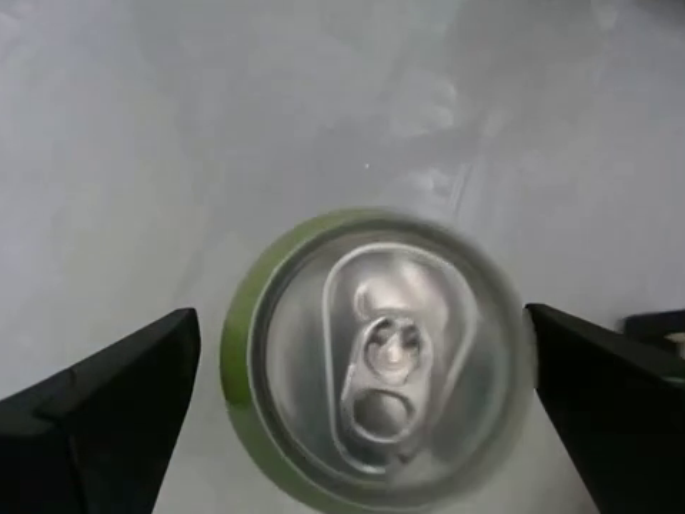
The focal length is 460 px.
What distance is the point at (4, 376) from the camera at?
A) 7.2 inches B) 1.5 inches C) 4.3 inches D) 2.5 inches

A) 7.2 inches

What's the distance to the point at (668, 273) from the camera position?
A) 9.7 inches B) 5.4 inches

A) 9.7 inches

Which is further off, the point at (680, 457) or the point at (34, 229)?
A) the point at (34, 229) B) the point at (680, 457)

A) the point at (34, 229)

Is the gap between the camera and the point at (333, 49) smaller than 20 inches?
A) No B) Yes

B) Yes

